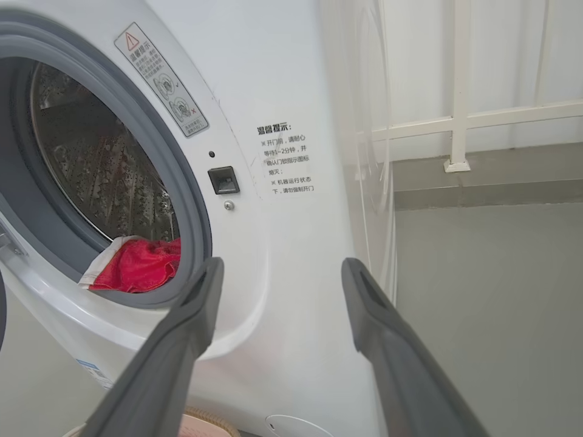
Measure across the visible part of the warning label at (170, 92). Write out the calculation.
Real span ≈ 8.4 cm
Edges: (124, 31), (200, 131)
Span in pixels = √((200 - 124)² + (131 - 31)²) = 126 px
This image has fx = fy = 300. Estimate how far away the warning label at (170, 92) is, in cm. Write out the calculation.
Distance from the camera = focal length · real span / span in pixels = 300 · 8.4 / 126 = 20.0 cm
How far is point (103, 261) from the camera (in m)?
0.43
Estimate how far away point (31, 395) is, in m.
0.69
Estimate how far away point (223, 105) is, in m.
0.18
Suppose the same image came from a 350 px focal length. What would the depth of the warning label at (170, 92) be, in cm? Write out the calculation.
Distance from the camera = focal length · real span / span in pixels = 350 · 8.4 / 126 = 23.3 cm
